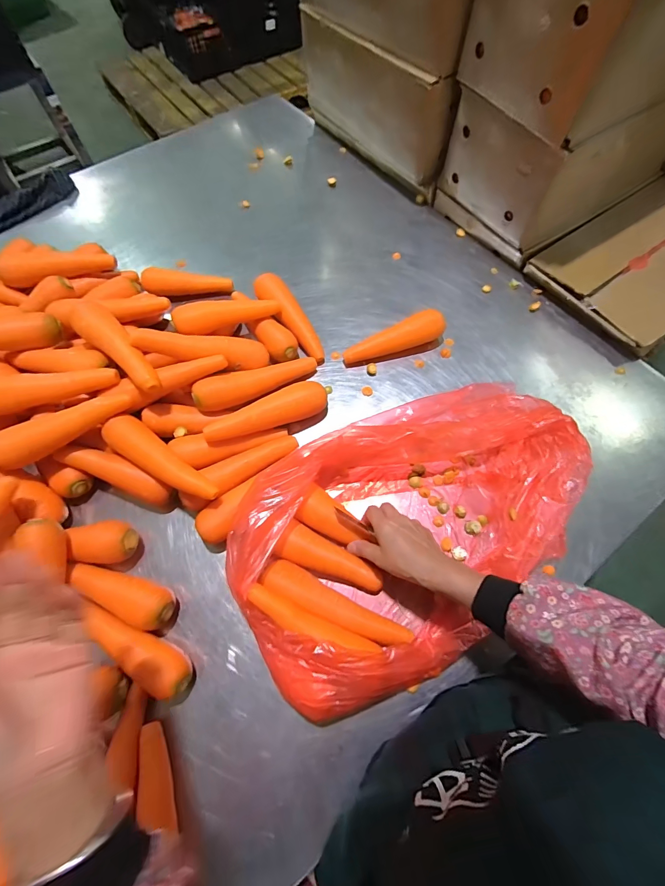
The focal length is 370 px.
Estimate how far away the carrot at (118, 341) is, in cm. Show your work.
Edge pixels: (73, 305), (160, 382)
Actual size ~ 17.3 cm
Size in pixels = sqrt((160 - 73)**2 + (382 - 305)**2) = 116 px
Distance from the camera = focal length * actual size / size in pixels = 370 * 17.3 / 116 = 55.2 cm
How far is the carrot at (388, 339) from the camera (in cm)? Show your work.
Edge pixels: (343, 363), (444, 319)
Actual size ~ 19.2 cm
Size in pixels = sqrt((444 - 343)**2 + (363 - 319)**2) = 110 px
Distance from the camera = focal length * actual size / size in pixels = 370 * 19.2 / 110 = 64.6 cm
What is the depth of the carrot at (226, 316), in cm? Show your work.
Edge pixels: (171, 318), (281, 309)
Actual size ~ 18.6 cm
Size in pixels = sqrt((281 - 171)**2 + (318 - 309)**2) = 110 px
Distance from the camera = focal length * actual size / size in pixels = 370 * 18.6 / 110 = 62.6 cm
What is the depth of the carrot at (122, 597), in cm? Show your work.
Edge pixels: (68, 572), (171, 618)
Actual size ~ 14.7 cm
Size in pixels = sqrt((171 - 68)**2 + (618 - 572)**2) = 113 px
Distance from the camera = focal length * actual size / size in pixels = 370 * 14.7 / 113 = 48.1 cm
